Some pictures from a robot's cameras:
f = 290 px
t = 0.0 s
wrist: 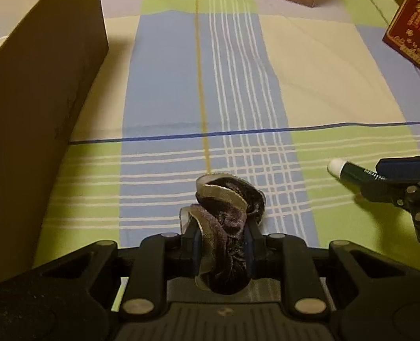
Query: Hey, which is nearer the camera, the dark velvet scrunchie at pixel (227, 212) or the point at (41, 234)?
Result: dark velvet scrunchie at pixel (227, 212)
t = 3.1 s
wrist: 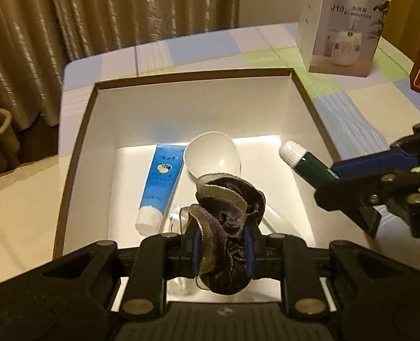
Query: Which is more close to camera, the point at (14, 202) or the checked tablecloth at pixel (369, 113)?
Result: checked tablecloth at pixel (369, 113)
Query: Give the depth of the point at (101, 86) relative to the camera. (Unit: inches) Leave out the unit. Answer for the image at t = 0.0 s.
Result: 10.2
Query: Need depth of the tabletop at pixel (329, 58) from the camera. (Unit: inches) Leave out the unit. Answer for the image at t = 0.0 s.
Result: 11.8
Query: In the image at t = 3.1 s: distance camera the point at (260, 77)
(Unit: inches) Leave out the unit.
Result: 13.5
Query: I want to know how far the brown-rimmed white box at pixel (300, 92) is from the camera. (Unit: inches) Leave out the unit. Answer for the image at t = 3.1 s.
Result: 12.7
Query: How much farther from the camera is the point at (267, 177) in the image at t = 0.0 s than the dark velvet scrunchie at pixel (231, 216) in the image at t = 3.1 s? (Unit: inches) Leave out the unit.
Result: 3.3
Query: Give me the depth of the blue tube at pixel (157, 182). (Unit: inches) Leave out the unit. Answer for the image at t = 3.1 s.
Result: 13.9
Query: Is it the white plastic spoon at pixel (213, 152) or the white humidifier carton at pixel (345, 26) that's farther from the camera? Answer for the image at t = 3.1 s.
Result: white humidifier carton
